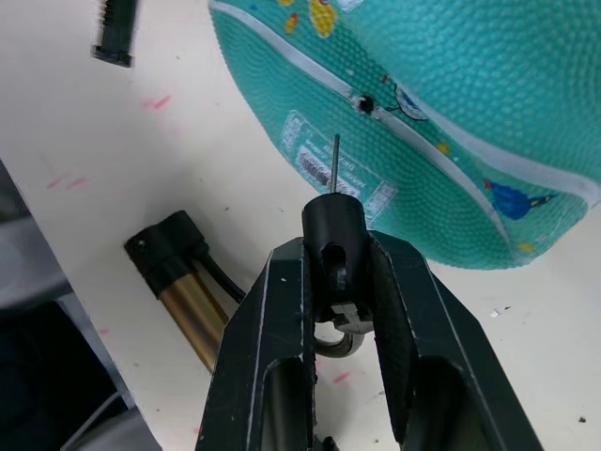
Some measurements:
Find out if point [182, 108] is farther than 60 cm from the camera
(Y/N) N
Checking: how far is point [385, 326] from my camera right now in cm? 7.7 cm
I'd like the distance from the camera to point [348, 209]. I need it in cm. 9.5 cm
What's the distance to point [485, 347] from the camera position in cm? 6.2 cm
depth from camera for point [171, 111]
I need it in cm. 26.1 cm
